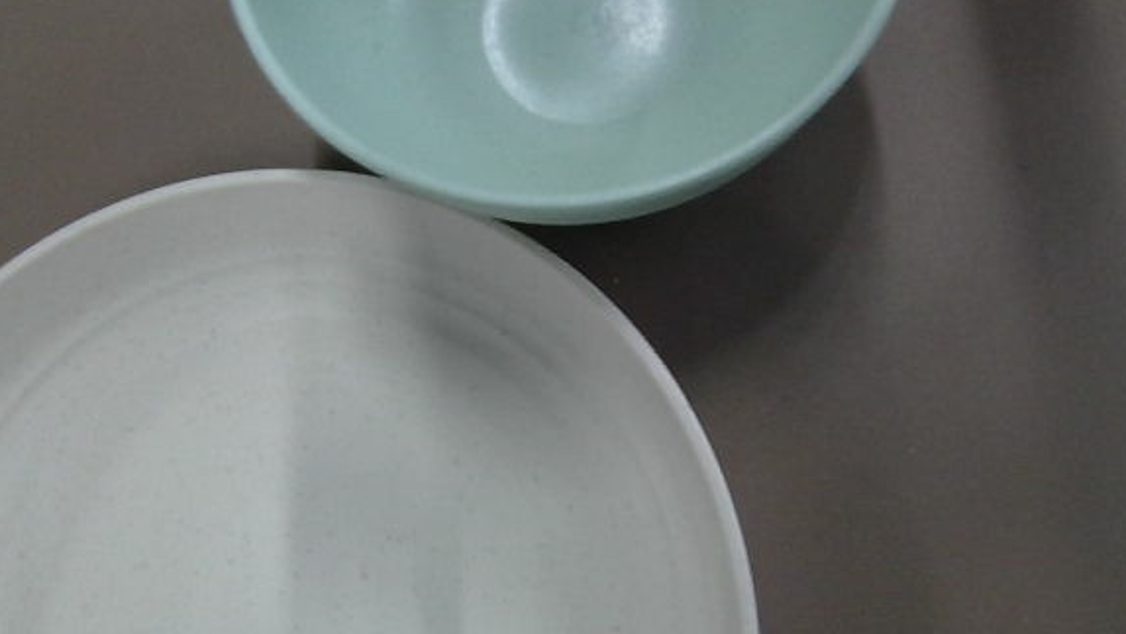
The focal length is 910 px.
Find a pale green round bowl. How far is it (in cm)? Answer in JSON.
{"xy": [563, 26], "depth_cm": 21.9}
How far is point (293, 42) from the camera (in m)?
0.178
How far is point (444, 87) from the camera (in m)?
0.210
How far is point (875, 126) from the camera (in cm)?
21.6
